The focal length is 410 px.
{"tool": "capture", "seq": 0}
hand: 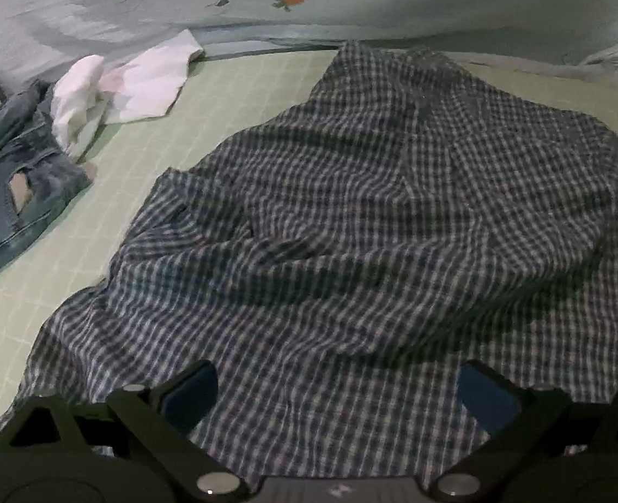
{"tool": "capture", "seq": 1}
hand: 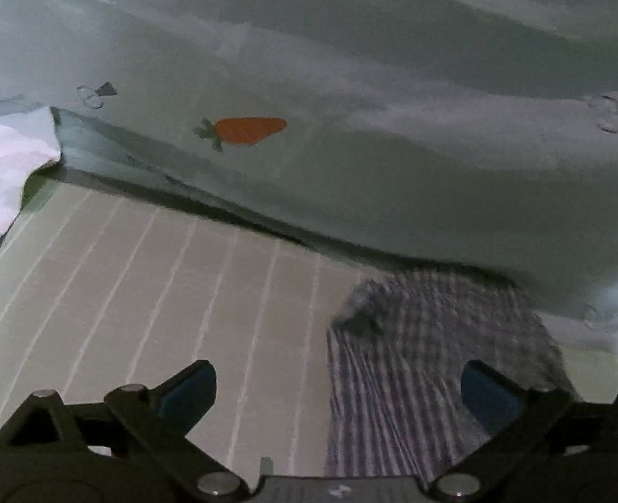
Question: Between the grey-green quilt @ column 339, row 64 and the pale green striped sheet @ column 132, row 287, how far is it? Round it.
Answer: Just about 21 cm.

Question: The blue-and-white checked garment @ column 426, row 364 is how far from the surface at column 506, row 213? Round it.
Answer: 12 cm or so.

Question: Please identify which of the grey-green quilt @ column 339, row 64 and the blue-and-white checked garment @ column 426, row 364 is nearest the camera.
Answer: The grey-green quilt.

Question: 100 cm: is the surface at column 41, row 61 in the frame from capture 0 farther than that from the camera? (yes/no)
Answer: No

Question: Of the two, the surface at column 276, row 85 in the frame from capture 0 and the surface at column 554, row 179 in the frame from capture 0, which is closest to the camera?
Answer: I'd say the surface at column 554, row 179 in the frame from capture 0.

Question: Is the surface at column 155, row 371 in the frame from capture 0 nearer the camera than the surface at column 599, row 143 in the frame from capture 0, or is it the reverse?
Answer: The surface at column 155, row 371 in the frame from capture 0 is closer to the camera.

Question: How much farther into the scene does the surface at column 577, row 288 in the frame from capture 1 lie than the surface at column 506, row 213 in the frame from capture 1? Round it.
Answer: Close to 5 cm.

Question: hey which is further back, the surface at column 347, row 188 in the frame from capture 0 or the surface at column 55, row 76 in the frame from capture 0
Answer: That's the surface at column 55, row 76 in the frame from capture 0.

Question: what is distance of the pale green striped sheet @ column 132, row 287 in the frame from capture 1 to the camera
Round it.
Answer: I'd say 29 cm.

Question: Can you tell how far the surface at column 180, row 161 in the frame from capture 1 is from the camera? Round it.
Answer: Maybe 32 cm.

